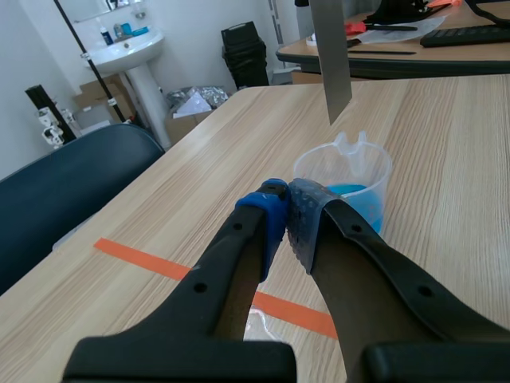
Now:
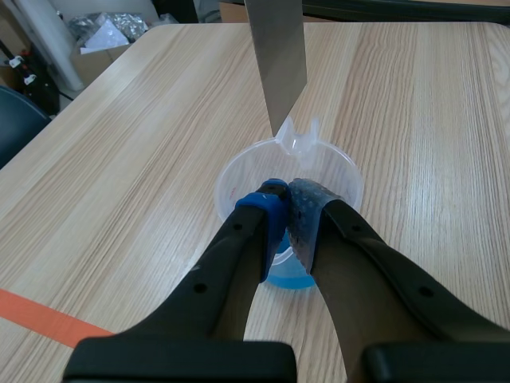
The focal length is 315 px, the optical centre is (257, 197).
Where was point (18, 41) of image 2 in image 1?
[128, 109]
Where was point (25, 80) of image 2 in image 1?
hidden
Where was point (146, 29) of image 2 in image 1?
[226, 97]
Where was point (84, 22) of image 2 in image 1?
[178, 94]
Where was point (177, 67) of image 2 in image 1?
[259, 115]
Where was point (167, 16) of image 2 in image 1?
[244, 88]
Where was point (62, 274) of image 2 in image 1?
[176, 242]
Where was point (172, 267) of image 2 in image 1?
hidden
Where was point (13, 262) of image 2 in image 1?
[143, 235]
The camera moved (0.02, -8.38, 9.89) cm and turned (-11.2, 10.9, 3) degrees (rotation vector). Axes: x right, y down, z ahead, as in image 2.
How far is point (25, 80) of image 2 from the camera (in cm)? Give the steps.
Same point in image 1: hidden, so can't triangulate
Depth ~ 163.3 cm
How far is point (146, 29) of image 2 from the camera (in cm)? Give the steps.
Same point in image 1: (226, 97)
Lens distortion: small
Corrected for the turn = (226, 97) rotated by (11.2, -10.9, -3) degrees = (150, 21)
Disparity in y = 21 - 29 = -8 px, too small to triangulate
Depth ~ 193.2 cm
